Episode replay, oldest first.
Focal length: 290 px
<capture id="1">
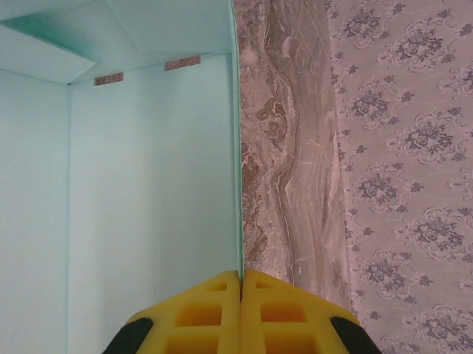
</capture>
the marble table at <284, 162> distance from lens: 30.2 cm
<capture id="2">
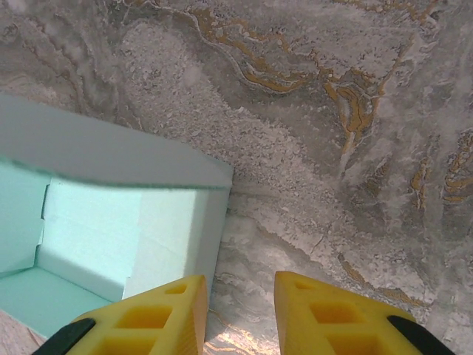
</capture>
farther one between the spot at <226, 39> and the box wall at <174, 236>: the spot at <226, 39>
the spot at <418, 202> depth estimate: 12.2 cm
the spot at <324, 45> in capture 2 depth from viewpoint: 14.1 cm
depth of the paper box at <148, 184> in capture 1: 15.3 cm
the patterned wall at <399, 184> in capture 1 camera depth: 37.3 cm
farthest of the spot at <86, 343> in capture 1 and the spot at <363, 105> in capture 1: the spot at <363, 105> in capture 1
